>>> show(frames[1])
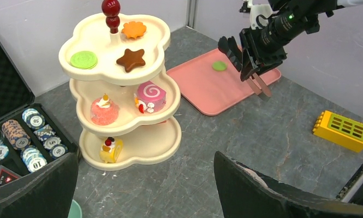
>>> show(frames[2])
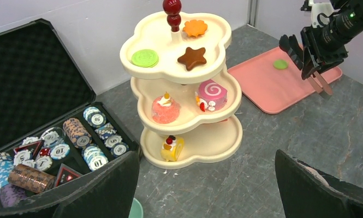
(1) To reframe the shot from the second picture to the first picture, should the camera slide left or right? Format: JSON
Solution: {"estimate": "right"}
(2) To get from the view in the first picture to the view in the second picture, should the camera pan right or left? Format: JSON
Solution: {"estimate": "left"}
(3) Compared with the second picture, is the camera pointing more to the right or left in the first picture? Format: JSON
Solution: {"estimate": "right"}
